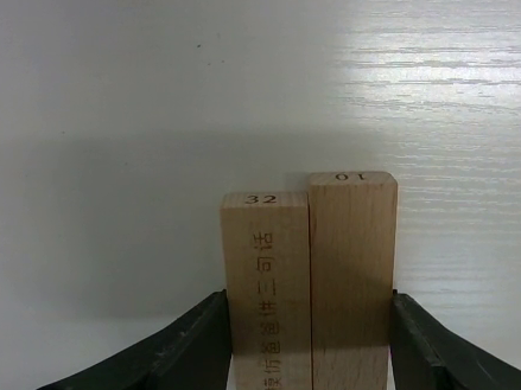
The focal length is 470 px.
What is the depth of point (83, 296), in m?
0.148
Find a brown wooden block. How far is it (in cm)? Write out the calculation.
Location: (264, 225)
Edge pixels: (230, 306), (309, 305)
Apparent size = sqrt((309 - 230)^2 + (306 - 305)^2) = 79 px
Physical size ≈ 2.3 cm
Depth = focal length * physical size / apparent size = 470 * 2.3 / 79 = 13.7 cm
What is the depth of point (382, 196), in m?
0.127
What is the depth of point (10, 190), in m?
0.135
